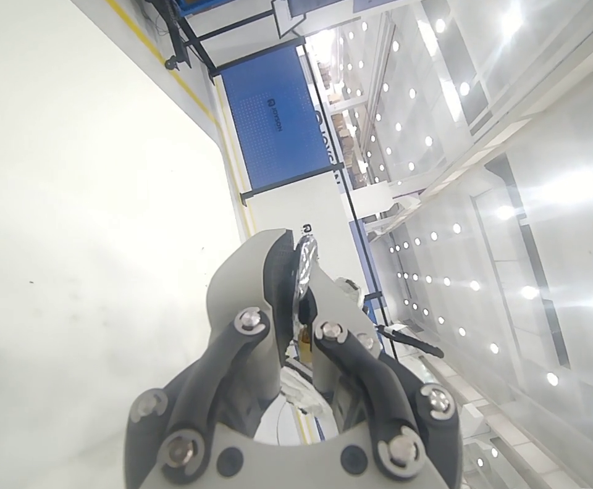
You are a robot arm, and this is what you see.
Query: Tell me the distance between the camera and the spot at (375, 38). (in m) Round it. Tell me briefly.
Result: Estimated at 4.8 m.
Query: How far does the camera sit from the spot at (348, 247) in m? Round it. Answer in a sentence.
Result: The camera is 3.0 m from the spot at (348, 247).
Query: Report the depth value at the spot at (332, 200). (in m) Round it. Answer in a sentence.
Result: I'd estimate 3.0 m.
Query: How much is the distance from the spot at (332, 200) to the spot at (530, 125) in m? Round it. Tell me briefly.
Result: Somewhere around 3.1 m.
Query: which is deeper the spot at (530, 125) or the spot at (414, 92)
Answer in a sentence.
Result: The spot at (414, 92) is more distant.
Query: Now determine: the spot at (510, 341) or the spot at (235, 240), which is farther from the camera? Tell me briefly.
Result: The spot at (510, 341), I'd say.
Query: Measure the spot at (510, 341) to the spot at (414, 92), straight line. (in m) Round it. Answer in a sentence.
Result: It comes to 4.5 m.
